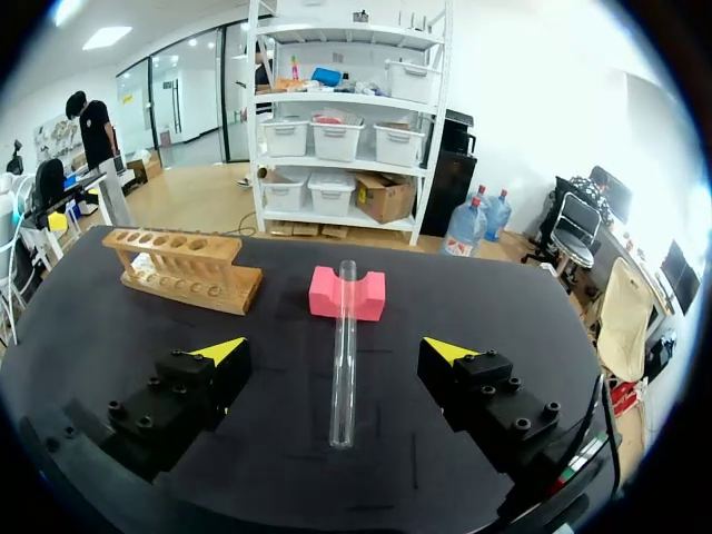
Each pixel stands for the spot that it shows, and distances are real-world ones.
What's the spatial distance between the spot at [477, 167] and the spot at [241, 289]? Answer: Approx. 210.7 cm
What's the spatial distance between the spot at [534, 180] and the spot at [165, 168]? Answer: Approx. 535.7 cm
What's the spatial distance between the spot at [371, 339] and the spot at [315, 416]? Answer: Approx. 10.2 cm
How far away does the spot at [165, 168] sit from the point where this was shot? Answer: Approx. 312.8 cm
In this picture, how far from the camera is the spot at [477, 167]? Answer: Approx. 169.1 cm
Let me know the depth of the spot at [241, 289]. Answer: Approx. 26.2 cm
